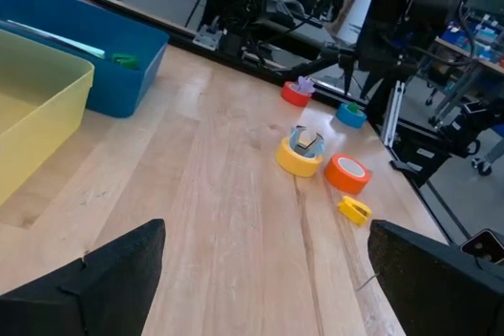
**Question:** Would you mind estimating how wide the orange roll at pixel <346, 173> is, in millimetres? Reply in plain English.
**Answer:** Width-wise, the orange roll at pixel <346, 173> comes in at 57 mm.

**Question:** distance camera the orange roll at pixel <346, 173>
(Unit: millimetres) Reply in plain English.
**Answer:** The orange roll at pixel <346, 173> sits 424 mm from the camera.

